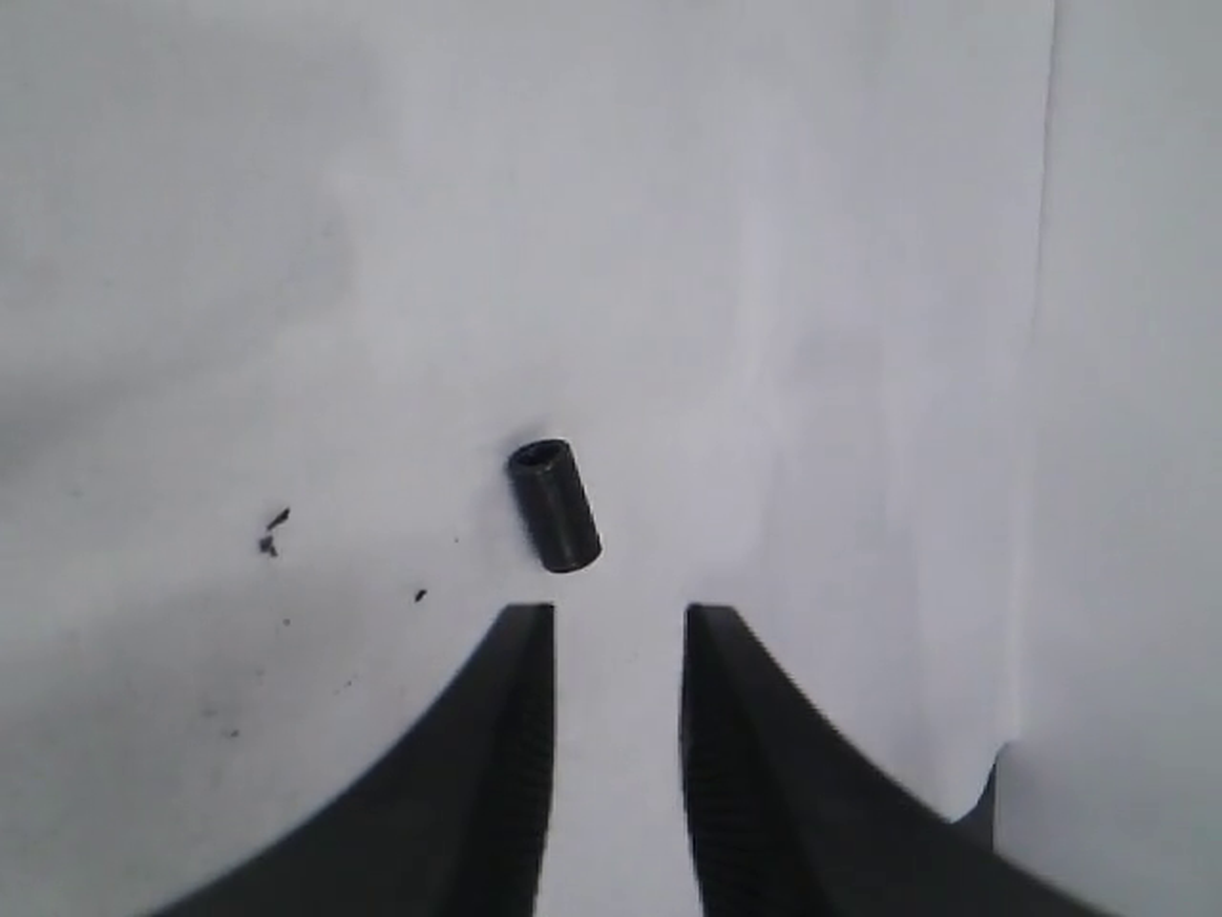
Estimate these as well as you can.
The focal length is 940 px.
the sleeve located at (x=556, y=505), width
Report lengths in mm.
I'd estimate 18 mm.

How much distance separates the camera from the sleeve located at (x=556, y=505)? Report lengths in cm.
It's about 24.5 cm away.

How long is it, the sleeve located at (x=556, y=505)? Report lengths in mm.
I'd say 36 mm.

